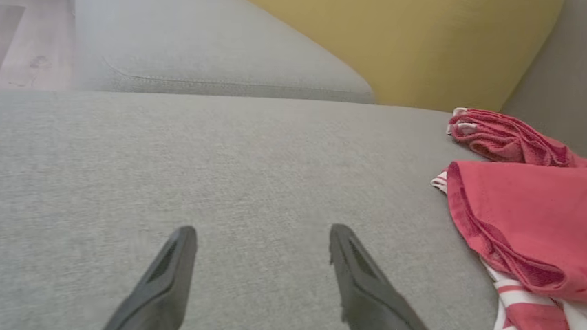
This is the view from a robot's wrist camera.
Please tell me whether point 113,216 or point 434,29 is farther from the camera.
point 434,29

Please tell me whether point 371,173 or point 64,238 is farther from the camera.
point 371,173

Please tell me whether point 455,104 or point 31,197 is farther from the camera.
point 455,104

Can you tell how far point 303,112 is from the camera, in m? No need to be exact. Leave out the unit.
0.40

Between point 64,238 and point 371,173, what's the distance, in m? No need to be exact. Leave out the unit.
0.23

